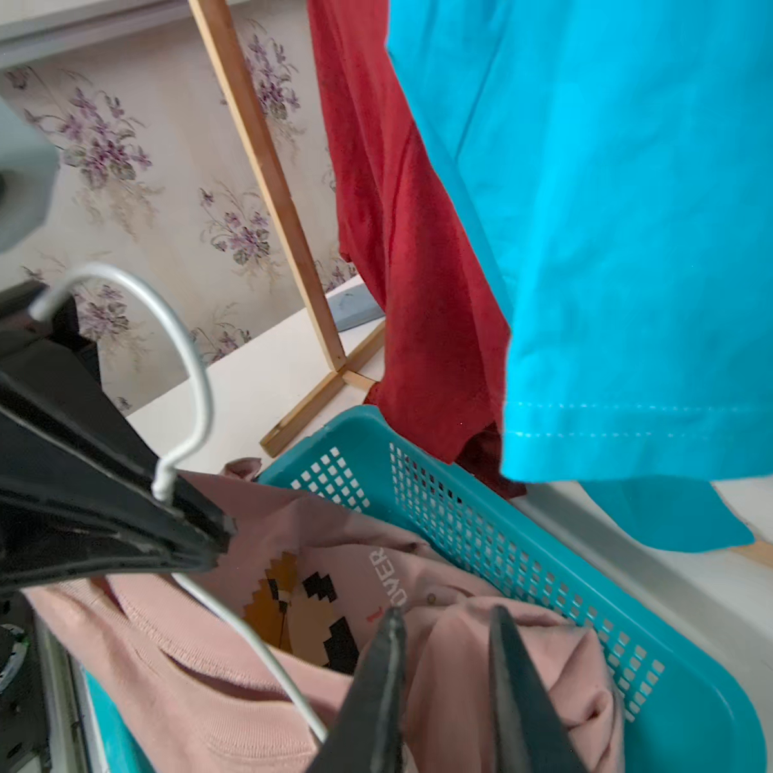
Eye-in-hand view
After going 0.68 inches forward, am I still short of the turquoise t-shirt @ (627, 130)?
yes
In the image seen by the wrist camera, must the arm shift upward or downward to aim at the turquoise t-shirt @ (627, 130)? Tell me briefly.
Up, in its own frame.
From the wrist camera view, is the turquoise t-shirt @ (627, 130) on the gripper's left side?
no
left or right of the jaws: the dusty pink cloth t-shirt @ (314, 570)
Tell me briefly.
Left for the dusty pink cloth t-shirt @ (314, 570).
How far forward until the jaws are level with the dusty pink cloth t-shirt @ (314, 570)? Tell me briefly.
7.2 inches forward.
